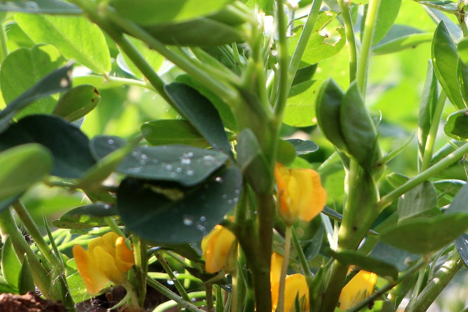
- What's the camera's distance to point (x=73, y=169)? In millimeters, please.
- 288 millimeters
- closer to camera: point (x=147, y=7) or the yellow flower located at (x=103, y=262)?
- point (x=147, y=7)
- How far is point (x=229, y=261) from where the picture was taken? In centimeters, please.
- 33 centimeters
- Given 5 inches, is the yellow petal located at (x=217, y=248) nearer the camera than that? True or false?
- false
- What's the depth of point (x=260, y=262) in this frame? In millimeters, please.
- 310 millimeters
